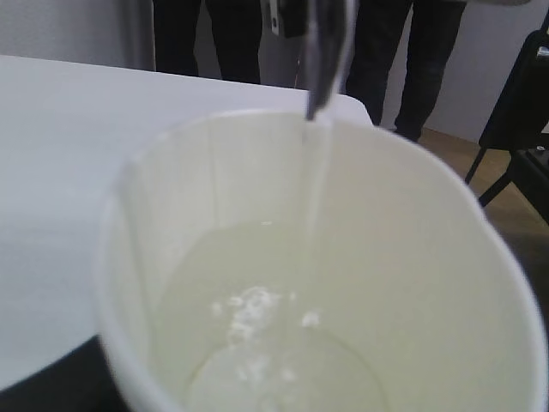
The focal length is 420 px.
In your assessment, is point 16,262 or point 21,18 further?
point 21,18

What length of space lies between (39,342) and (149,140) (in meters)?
0.222

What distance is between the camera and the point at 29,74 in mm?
483

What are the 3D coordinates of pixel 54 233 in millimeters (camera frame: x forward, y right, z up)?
(276, -143, -27)

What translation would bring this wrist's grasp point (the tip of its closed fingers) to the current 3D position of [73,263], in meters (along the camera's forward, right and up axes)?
(0.135, -0.123, -0.012)

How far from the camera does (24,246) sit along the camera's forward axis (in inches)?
10.34

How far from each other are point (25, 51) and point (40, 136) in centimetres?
55.2

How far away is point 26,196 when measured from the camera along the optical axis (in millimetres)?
304

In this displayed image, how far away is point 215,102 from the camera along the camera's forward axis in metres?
0.484

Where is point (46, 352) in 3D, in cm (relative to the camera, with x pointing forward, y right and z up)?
(20.7, -11.1, -7.8)

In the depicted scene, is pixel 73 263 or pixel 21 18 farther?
pixel 21 18

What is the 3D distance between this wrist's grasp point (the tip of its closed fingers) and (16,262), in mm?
202

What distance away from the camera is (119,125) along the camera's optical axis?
16.08 inches

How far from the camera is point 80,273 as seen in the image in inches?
9.82

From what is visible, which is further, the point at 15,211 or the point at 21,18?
the point at 21,18

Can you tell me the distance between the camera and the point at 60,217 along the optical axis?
28.9 centimetres

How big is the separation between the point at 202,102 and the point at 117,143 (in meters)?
0.129

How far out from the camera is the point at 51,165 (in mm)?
341

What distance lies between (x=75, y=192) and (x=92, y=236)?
0.178 ft

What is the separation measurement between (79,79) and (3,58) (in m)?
0.110

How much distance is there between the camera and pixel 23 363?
201 millimetres

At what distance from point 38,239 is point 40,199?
46 millimetres

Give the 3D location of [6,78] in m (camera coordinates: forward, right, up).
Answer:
(0.464, -0.292, 0.124)
